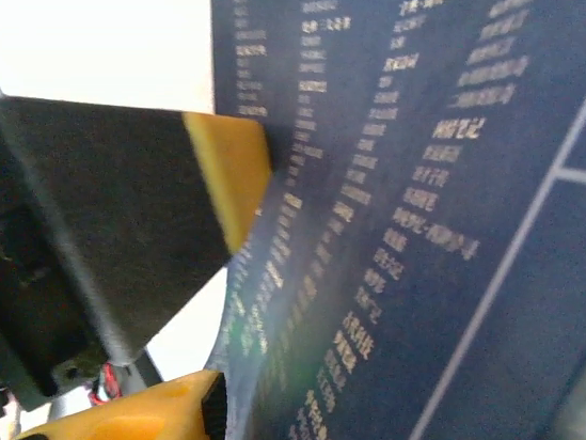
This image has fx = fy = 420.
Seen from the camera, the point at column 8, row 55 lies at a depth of 0.34 m.
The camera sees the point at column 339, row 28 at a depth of 0.10 m.
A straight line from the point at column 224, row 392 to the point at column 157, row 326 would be 0.02 m long.
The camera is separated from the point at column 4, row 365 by 0.08 m.
